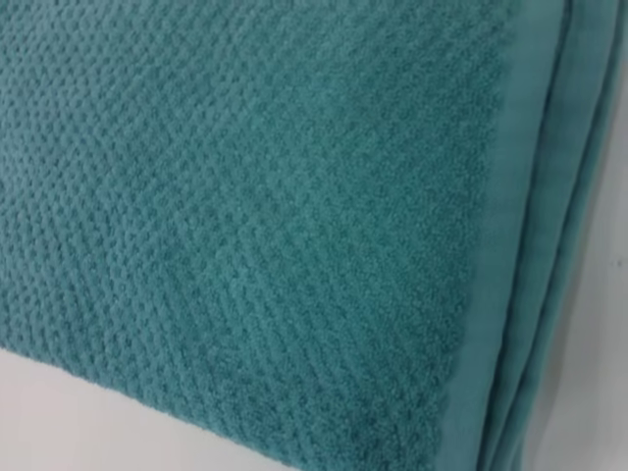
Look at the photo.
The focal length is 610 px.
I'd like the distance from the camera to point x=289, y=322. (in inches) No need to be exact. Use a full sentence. The distance from the camera to point x=289, y=322 is 9 inches.
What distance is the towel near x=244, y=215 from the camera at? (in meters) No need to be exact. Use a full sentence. The range from the camera to the towel near x=244, y=215 is 0.23 meters.
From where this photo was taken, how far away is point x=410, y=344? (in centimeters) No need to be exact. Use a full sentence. Looking through the camera, point x=410, y=344 is about 20 centimeters away.
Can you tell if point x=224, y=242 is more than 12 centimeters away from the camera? yes
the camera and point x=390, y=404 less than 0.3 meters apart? yes
